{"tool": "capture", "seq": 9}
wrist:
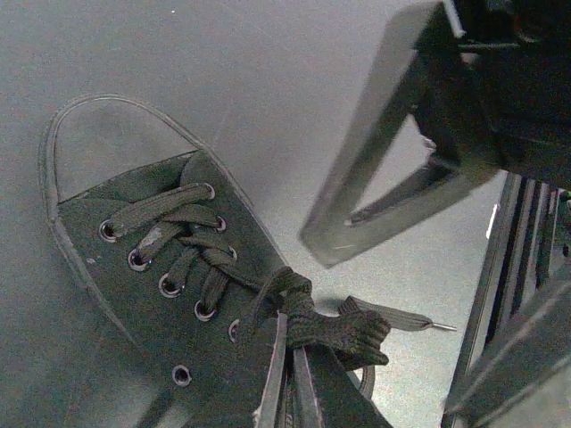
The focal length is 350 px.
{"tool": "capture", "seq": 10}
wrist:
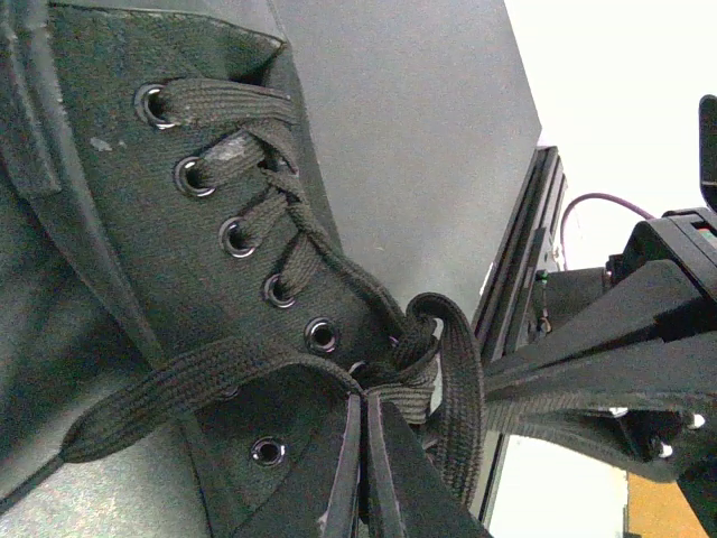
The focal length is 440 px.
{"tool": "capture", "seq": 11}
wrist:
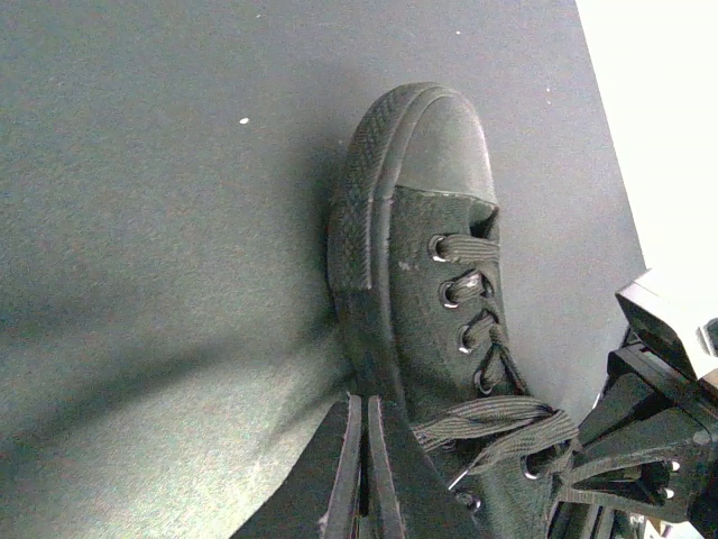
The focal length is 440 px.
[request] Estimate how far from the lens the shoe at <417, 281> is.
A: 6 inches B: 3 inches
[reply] A
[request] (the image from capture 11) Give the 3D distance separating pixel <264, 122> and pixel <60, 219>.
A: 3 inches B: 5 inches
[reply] A
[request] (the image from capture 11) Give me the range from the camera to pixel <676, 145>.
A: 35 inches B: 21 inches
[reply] B
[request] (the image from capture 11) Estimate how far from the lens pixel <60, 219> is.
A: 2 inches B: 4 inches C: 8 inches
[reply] B
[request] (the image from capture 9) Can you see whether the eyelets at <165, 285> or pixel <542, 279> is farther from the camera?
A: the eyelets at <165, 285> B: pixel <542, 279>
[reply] B
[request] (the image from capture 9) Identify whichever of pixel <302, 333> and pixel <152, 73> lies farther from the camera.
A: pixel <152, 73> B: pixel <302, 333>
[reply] A
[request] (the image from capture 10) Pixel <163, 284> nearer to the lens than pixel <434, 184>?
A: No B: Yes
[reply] B
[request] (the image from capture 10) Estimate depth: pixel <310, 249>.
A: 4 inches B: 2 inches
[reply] A
